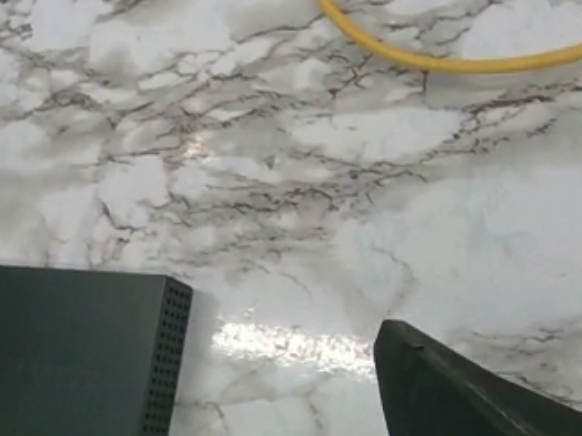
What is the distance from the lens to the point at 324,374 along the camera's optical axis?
28.9cm

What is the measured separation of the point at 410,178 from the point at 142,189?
5.24 inches

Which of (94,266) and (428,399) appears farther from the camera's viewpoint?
(94,266)

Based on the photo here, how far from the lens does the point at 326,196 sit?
31.6 centimetres

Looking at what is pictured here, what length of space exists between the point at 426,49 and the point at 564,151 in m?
0.076

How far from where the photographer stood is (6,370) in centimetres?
31.6

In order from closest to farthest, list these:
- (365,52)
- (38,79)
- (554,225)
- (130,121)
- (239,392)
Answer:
(554,225) → (239,392) → (365,52) → (130,121) → (38,79)

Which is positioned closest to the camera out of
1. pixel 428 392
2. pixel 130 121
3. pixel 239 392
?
pixel 428 392

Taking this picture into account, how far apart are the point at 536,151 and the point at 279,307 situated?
0.394 feet

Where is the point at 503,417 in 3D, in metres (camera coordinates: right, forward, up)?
(0.028, 0.096, -0.026)

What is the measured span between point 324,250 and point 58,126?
17.8 cm

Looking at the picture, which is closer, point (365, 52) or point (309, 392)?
point (309, 392)

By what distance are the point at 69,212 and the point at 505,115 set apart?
21.7 cm

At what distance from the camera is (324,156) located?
1.059ft

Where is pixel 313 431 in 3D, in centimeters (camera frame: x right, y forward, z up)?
(0.9, 28.3, -8.6)

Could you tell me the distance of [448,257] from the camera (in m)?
0.288

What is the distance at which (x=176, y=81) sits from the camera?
368mm

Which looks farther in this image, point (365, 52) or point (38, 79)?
point (38, 79)

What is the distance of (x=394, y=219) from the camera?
301 mm

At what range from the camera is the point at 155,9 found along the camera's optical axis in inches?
15.35

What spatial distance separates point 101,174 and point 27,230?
0.053 metres

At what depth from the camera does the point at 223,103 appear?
0.352 metres

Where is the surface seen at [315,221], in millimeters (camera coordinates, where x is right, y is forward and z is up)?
(10, 313, -2)
